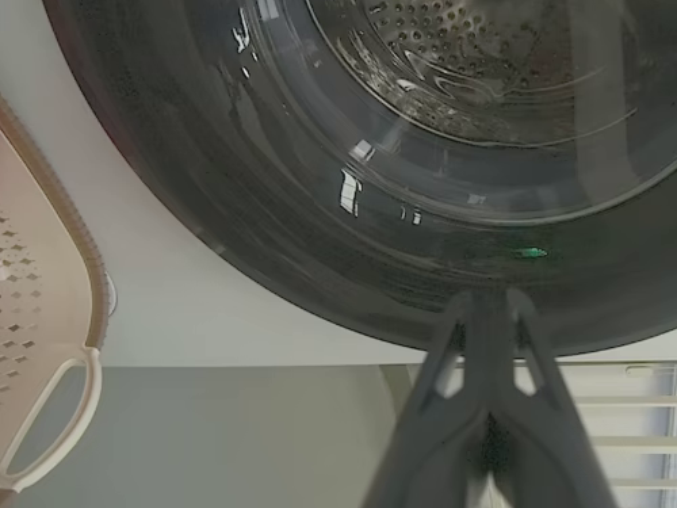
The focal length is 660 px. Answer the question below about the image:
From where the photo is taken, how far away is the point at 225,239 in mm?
452

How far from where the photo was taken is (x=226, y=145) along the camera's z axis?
43.3 cm

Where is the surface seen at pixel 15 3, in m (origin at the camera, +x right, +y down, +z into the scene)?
(-0.202, -0.160, 0.462)

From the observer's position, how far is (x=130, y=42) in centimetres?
41.0

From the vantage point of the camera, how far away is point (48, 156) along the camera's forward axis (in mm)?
506

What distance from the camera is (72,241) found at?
0.521 m

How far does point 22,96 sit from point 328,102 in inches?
8.19

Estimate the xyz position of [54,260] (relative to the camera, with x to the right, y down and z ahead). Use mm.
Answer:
(-202, 5, 531)

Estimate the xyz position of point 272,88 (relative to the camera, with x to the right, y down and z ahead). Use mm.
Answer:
(-40, -106, 434)

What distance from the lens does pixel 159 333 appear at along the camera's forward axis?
1.840ft

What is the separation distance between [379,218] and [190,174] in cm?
12.7

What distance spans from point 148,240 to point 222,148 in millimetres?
122

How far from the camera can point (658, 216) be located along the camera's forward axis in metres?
0.398

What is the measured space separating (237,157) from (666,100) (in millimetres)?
274

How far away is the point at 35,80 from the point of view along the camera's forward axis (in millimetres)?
483

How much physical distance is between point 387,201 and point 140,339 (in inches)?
9.41

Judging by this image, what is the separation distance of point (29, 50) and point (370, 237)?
25.3cm

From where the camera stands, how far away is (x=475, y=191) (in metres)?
0.454
